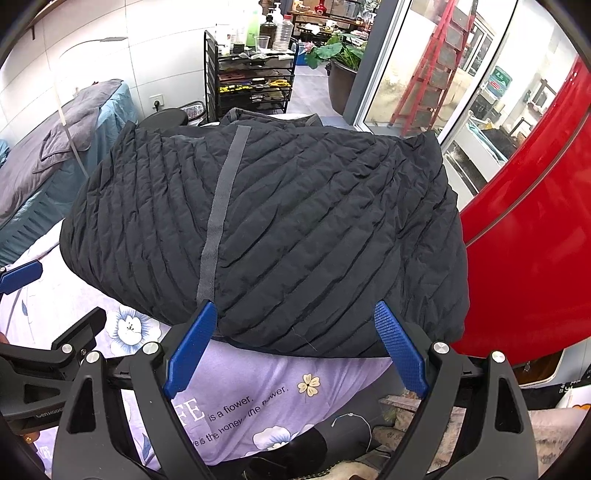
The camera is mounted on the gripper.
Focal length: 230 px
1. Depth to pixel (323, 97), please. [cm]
195.0 centimeters
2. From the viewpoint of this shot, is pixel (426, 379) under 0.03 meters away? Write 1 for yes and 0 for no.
0
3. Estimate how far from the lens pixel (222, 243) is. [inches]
9.2 inches
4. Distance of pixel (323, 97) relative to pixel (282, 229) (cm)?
223.3 centimeters
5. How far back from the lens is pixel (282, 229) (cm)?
23.9 centimeters
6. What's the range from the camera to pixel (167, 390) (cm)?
6.4 centimeters
